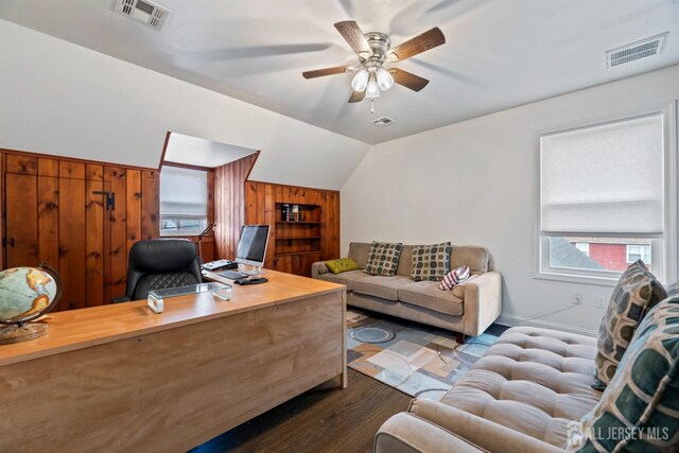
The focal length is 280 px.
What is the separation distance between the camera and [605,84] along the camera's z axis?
269cm

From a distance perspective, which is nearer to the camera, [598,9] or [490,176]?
[598,9]

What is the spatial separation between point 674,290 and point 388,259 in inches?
117

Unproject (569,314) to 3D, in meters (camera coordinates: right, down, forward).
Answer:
(2.39, 0.92, 2.88)

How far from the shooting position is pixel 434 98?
9.65ft

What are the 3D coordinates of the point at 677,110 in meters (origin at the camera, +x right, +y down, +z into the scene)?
(2.90, -0.99, 2.38)

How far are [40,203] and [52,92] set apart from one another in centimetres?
104

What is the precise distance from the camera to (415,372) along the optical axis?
2.26m

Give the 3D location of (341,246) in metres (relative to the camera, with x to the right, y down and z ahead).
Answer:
(0.03, 0.39, 5.37)

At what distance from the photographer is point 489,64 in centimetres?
232

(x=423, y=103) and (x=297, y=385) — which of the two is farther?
(x=423, y=103)

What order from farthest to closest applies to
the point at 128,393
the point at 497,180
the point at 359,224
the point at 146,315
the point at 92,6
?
the point at 359,224 > the point at 497,180 > the point at 92,6 > the point at 146,315 > the point at 128,393

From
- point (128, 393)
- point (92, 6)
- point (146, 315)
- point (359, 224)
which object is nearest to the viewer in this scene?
point (128, 393)

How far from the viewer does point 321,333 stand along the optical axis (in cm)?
191

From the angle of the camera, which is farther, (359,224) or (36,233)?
(359,224)

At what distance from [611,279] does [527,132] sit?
1722mm

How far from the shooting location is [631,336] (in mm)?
1096

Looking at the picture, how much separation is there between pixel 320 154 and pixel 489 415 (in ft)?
12.8

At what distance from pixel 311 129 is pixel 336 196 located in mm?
1746

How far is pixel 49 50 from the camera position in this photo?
2.06 metres

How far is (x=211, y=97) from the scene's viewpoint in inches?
114

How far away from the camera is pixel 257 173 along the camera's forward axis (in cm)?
410

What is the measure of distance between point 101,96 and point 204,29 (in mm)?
1326
